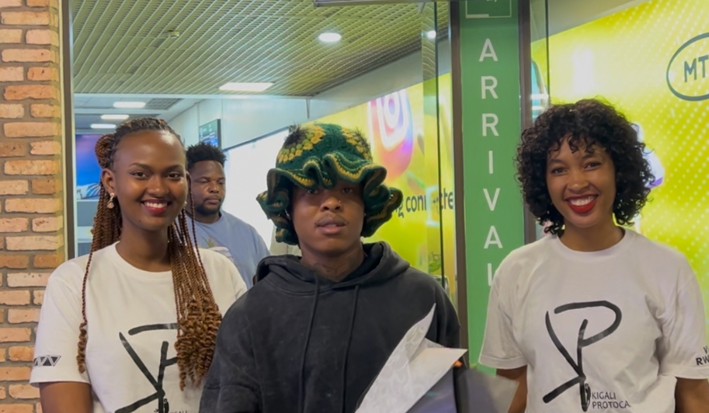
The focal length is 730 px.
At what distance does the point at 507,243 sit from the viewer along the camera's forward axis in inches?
138

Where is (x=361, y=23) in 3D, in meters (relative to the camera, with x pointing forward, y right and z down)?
(4.82, 0.05, -1.21)

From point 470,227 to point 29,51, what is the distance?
7.21 ft

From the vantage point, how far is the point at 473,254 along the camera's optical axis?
3.52m

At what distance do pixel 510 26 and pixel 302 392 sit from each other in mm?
2659

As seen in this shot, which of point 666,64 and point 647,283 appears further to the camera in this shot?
point 666,64

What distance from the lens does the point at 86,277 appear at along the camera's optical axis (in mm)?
1663

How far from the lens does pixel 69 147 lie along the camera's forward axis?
11.3 feet

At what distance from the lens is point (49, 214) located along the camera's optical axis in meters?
3.30

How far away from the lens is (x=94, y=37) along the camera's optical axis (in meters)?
4.97

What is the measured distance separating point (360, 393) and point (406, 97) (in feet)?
15.3

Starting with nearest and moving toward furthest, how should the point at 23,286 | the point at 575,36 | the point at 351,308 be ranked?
the point at 351,308
the point at 23,286
the point at 575,36

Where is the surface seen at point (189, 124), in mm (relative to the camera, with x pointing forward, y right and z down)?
(9141, -2070, -1026)

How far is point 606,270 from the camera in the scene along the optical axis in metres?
1.72

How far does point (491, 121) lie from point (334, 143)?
2297mm

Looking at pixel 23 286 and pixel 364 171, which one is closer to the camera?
pixel 364 171

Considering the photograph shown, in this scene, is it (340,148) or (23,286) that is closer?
(340,148)

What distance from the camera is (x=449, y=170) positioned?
3.57m

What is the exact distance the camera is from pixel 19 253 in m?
3.27

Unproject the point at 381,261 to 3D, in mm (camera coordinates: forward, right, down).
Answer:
(1378, 52, 104)

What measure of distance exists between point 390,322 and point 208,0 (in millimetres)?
3410

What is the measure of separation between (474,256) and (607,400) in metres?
1.91

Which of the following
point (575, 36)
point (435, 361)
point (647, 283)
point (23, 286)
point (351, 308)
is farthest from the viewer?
point (575, 36)
